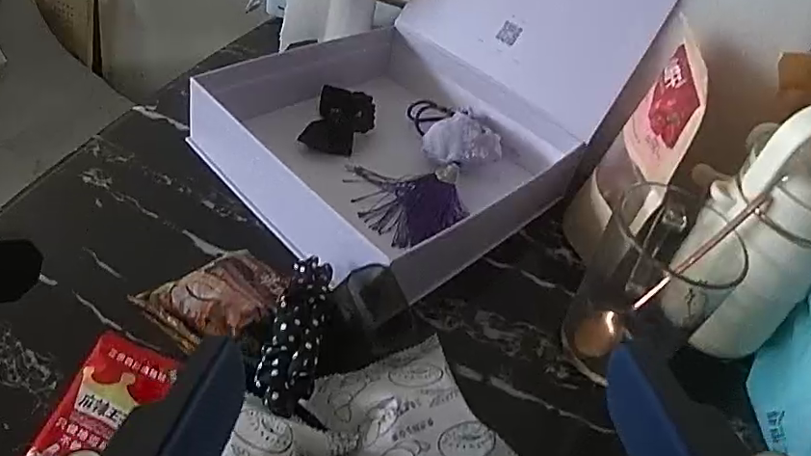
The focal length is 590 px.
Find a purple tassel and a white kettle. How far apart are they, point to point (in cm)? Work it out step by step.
Purple tassel: at (414, 207), depth ≈ 44.4 cm
White kettle: at (789, 238), depth ≈ 32.0 cm
Offset across the image ≈ 23.7 cm
Depth offset = 44.4 - 32.0 = 12.4 cm
Distance = √(offset across the image² + depth offset²) = √(23.7² + 12.4²) = 26.7 cm
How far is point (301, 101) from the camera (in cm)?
52.7
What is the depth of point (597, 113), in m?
0.47
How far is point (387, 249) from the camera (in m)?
0.41
